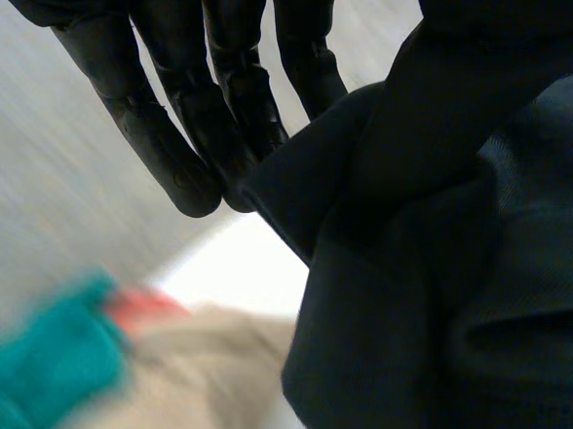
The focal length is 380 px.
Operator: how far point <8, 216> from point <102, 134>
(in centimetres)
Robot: 15.5cm.
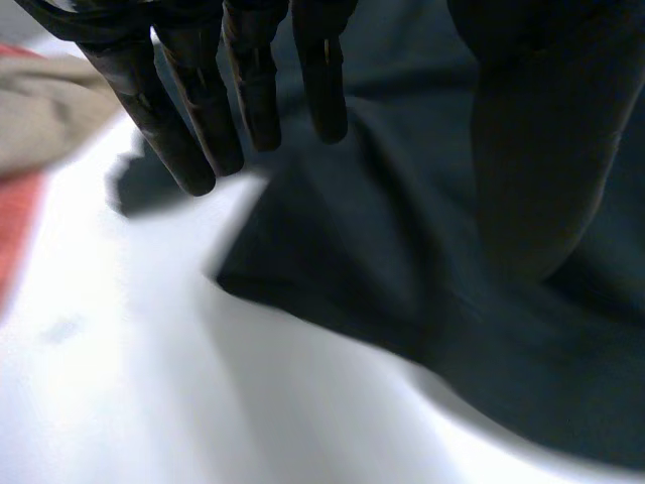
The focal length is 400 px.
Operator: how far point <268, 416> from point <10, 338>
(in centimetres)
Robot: 18.2cm.
